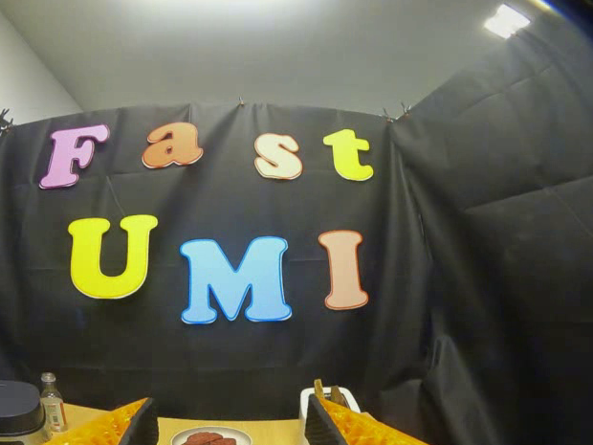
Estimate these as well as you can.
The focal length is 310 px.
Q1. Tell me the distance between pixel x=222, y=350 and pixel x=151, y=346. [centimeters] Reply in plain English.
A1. The Euclidean distance from pixel x=222, y=350 to pixel x=151, y=346 measures 24.3 cm.

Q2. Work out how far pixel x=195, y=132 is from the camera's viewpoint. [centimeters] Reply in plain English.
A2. Pixel x=195, y=132 is at a depth of 113.9 cm.

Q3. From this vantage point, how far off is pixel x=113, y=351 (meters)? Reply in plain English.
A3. The camera sees pixel x=113, y=351 at a depth of 0.803 m.

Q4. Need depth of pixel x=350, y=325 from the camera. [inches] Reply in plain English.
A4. The distance from the camera to pixel x=350, y=325 is 39.6 in.

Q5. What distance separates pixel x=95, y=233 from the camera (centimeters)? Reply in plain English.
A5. The camera is separated from pixel x=95, y=233 by 89.8 cm.

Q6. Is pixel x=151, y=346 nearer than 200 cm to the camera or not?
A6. yes

